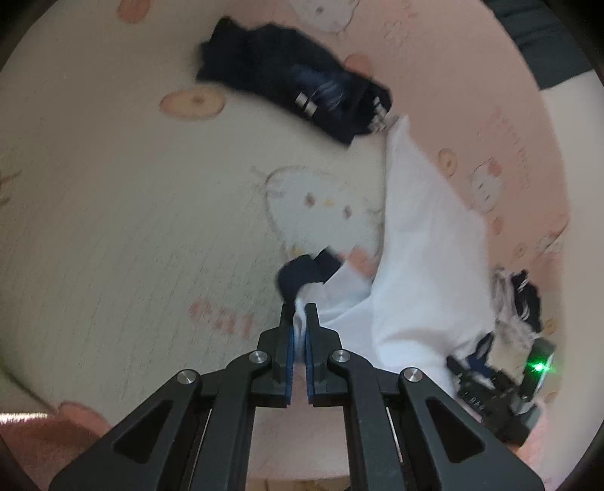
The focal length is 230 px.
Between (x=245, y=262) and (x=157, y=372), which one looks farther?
(x=245, y=262)

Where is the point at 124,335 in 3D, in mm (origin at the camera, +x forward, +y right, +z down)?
(119, -124, 59)

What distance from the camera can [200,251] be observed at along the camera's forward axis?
0.169m

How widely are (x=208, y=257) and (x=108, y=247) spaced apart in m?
0.084

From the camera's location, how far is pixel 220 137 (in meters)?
0.211

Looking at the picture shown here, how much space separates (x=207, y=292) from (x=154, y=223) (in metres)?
0.070

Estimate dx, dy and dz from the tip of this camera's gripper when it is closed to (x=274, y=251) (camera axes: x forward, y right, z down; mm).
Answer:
(70, -23, -34)

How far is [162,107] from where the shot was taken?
186 millimetres

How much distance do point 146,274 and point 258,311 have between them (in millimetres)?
92

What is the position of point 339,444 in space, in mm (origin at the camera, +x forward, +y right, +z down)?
(159, 36, 181)

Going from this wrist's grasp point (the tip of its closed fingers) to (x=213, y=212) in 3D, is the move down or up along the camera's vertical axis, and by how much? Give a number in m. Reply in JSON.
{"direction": "up", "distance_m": 0.067}

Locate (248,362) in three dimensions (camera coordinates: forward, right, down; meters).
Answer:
(0.078, -0.020, 0.041)

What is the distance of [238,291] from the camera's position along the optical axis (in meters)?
0.173

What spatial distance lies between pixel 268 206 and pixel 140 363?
172 millimetres

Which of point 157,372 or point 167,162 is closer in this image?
point 157,372

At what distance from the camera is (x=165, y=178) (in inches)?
6.71

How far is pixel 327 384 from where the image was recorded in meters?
0.072

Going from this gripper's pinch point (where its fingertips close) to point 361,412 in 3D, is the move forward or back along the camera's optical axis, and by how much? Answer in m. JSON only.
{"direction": "back", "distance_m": 0.078}

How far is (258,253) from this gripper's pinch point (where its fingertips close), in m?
0.079

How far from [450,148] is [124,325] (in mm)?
634

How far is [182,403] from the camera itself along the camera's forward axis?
5.5cm

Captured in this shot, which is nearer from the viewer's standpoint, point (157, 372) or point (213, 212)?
point (157, 372)

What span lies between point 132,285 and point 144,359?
54 mm

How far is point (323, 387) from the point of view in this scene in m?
0.070

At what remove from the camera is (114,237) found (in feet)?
0.444
